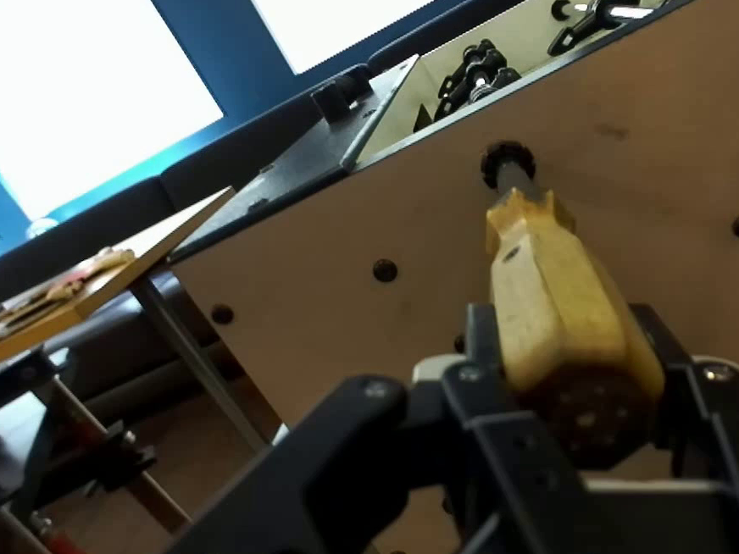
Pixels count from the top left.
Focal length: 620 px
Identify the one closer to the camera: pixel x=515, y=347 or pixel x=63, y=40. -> In this photo, of pixel x=515, y=347 and pixel x=63, y=40, the one closer to the camera is pixel x=515, y=347.
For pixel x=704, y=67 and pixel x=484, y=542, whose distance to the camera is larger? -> Of pixel x=704, y=67 and pixel x=484, y=542, the more remote from the camera is pixel x=704, y=67.
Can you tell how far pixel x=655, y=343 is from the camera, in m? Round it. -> The z-distance from the camera to pixel x=655, y=343 is 0.14 m.
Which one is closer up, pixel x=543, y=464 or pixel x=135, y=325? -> Weighing pixel x=543, y=464 against pixel x=135, y=325 for camera distance, the nearer is pixel x=543, y=464.
